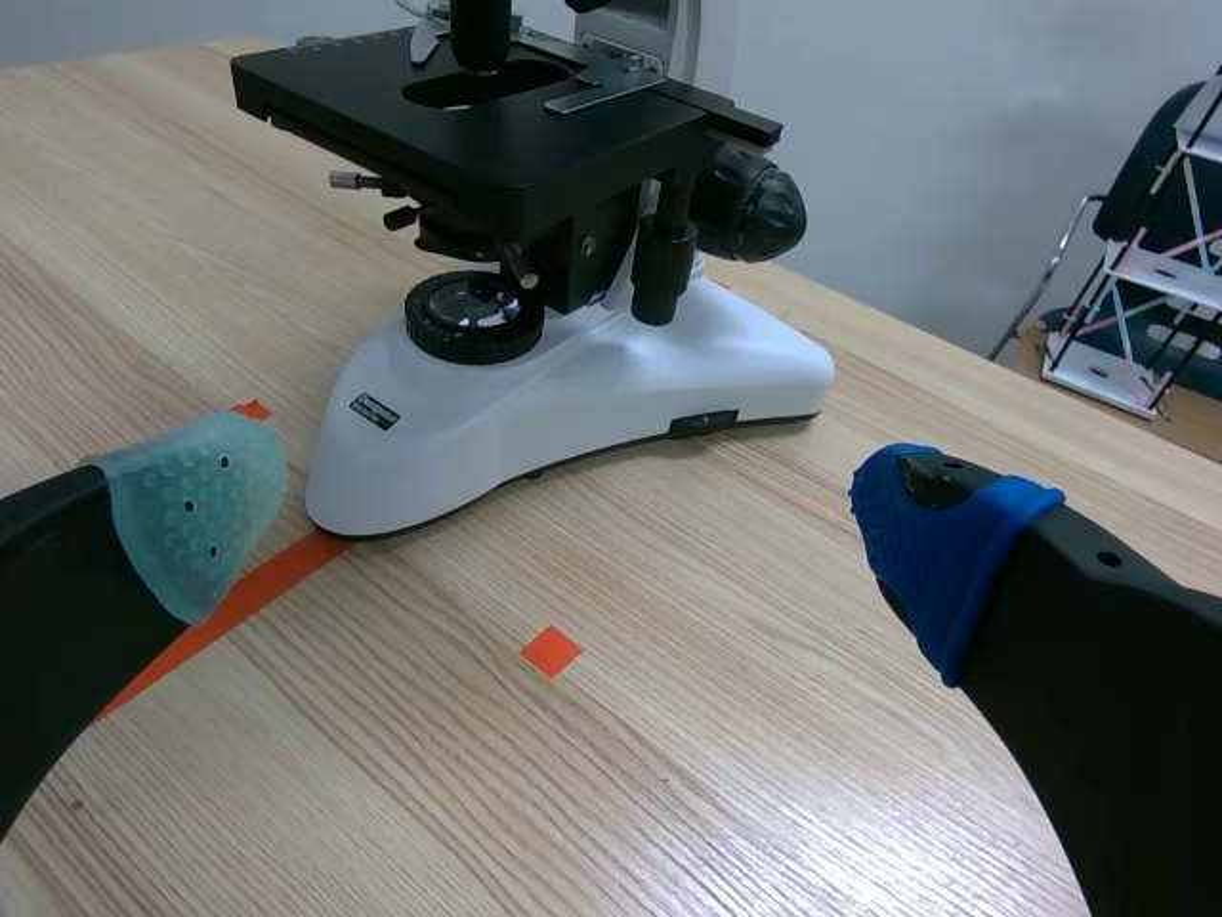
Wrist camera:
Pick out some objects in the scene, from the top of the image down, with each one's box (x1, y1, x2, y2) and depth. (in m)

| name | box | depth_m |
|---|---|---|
| black and white microscope | [233, 0, 834, 537] | 0.242 |
| black chair | [989, 82, 1222, 359] | 1.081 |
| orange tape strip | [99, 531, 349, 720] | 0.319 |
| orange square sticker | [521, 627, 582, 678] | 0.316 |

